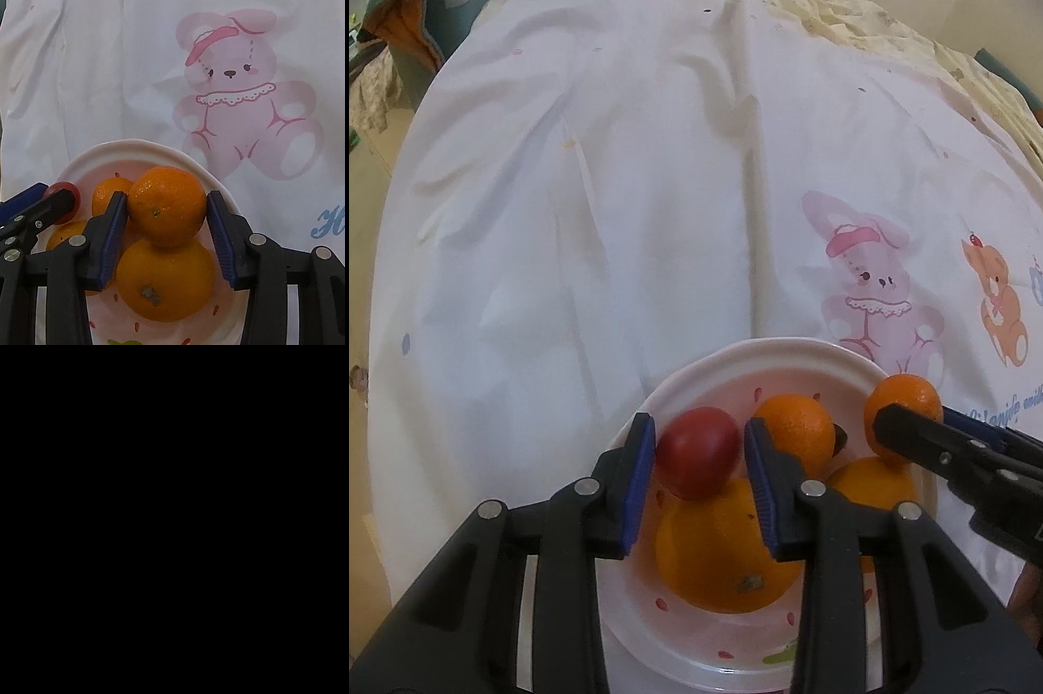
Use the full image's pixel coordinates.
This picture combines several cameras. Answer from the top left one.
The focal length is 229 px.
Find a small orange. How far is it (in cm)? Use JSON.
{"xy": [168, 206], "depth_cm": 10.2}
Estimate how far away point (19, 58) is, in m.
0.29
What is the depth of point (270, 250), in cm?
6.8
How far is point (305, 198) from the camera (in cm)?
11.6
